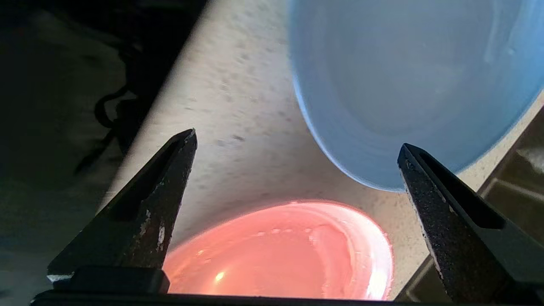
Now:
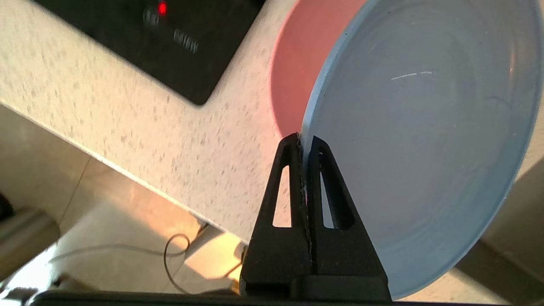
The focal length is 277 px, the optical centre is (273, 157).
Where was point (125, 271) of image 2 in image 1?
out of view
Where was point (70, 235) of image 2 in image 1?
out of view
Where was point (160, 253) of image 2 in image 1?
out of view
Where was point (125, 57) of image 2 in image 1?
out of view
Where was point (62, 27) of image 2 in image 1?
out of view
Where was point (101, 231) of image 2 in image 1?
out of view
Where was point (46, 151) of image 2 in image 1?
out of view
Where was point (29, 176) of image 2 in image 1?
out of view
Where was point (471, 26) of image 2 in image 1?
out of view
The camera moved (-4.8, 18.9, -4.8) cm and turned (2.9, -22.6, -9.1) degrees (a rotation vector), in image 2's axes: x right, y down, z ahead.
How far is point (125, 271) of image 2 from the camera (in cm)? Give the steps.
Match in image 1: out of view, so can't triangulate
Depth by eye ~ 141.5 cm
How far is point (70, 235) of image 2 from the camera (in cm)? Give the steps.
Match in image 1: out of view, so can't triangulate
Depth by eye ~ 132.2 cm
